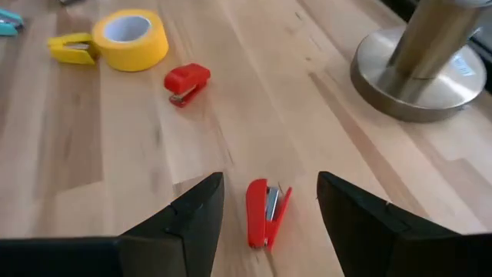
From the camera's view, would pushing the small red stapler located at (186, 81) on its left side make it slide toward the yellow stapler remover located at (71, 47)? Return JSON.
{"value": "no"}
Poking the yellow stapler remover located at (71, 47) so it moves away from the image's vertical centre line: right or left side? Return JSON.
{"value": "right"}
